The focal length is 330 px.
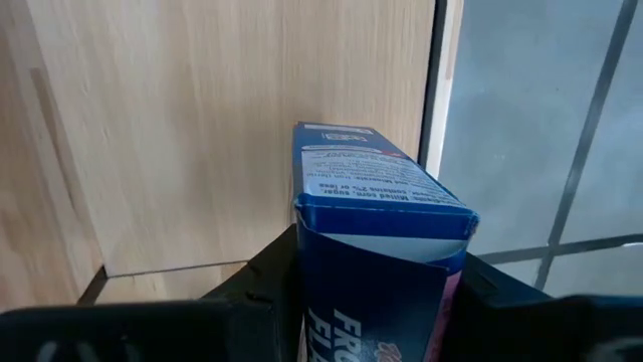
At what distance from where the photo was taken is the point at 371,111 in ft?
0.627

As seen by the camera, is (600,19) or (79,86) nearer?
(79,86)

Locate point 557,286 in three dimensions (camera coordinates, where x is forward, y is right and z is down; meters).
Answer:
(1.746, 1.239, 0.559)

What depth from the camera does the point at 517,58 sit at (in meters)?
1.192

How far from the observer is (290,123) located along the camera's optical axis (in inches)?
7.16

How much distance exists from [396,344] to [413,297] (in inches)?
0.54

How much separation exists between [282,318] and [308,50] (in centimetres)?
14.2

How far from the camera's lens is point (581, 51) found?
124.4 centimetres

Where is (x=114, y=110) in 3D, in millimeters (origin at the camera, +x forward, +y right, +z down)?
(160, -106, -36)

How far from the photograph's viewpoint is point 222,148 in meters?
0.178

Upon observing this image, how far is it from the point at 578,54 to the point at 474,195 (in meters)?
0.659

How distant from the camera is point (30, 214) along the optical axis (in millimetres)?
211

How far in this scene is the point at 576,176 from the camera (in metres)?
1.480

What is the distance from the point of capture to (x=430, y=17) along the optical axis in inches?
7.07

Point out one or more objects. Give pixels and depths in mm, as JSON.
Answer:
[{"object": "upright blue cereal box", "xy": [377, 255], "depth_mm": 65}]

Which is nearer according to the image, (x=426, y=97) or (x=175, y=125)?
(x=175, y=125)

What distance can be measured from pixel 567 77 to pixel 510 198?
0.526 m

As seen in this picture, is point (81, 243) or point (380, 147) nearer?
point (380, 147)
